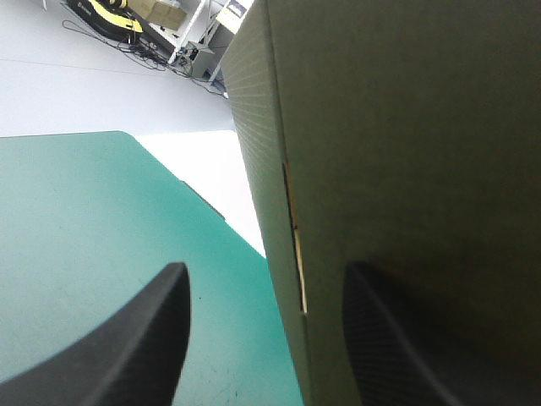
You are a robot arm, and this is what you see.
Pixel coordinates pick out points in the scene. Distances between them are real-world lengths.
The straight-line distance between the spot at pixel <439, 379> and the spot at pixel <24, 74> is 318 centimeters.
The straight-line distance between the spot at pixel <170, 299> and the spot at pixel <429, 375> is 6 centimeters.
The straight-line distance between the spot at pixel <173, 101> and the spot at pixel <215, 238> is 324 centimeters.
From the camera's viewpoint, the farther of the spot at pixel <130, 72> and the spot at pixel <439, 379> is the spot at pixel <130, 72>.
As for the spot at pixel <429, 375> and the spot at pixel <173, 101>, the farther away is the spot at pixel <173, 101>.
The spot at pixel <24, 74> sits 272 centimeters from the camera.
The spot at pixel <170, 299> appears at a camera distance of 10 centimeters.
Looking through the camera, the spot at pixel <215, 238> is about 85 centimeters away.
